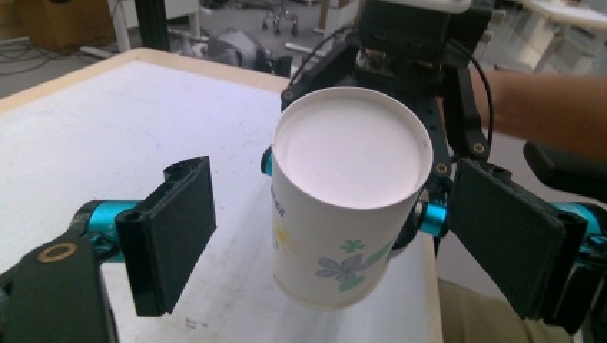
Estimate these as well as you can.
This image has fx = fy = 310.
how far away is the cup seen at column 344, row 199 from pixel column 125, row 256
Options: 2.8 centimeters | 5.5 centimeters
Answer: 5.5 centimeters
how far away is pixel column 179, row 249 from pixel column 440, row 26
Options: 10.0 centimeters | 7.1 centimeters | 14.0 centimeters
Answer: 14.0 centimeters
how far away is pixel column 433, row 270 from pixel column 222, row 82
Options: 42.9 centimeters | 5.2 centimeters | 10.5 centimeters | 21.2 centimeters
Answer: 42.9 centimeters
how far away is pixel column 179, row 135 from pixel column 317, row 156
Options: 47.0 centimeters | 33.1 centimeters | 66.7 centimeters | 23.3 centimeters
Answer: 33.1 centimeters
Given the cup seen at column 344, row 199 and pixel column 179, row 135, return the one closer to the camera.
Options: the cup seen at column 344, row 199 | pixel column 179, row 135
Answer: the cup seen at column 344, row 199
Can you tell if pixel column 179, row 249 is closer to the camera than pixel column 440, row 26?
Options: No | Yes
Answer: Yes
